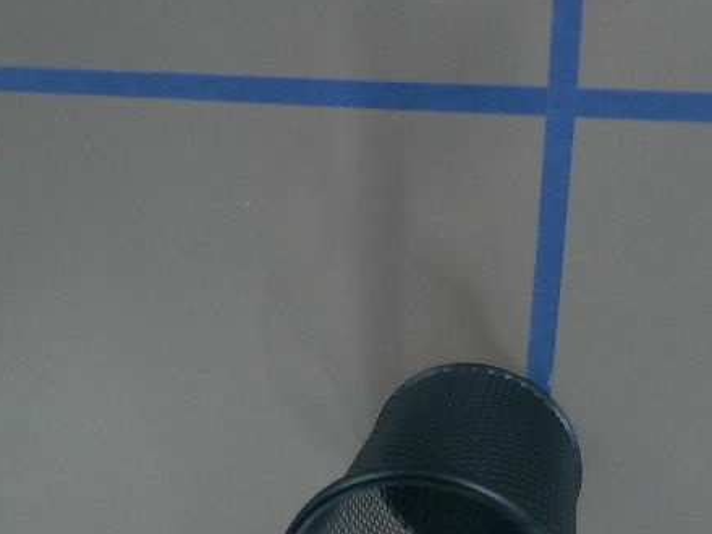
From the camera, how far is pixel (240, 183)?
Around 298 millimeters.
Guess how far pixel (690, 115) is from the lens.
Around 246 millimeters.
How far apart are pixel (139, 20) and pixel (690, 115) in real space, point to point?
Around 207 millimeters.
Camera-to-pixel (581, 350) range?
Around 273 millimeters.
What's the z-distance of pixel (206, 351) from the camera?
Around 318 millimeters.
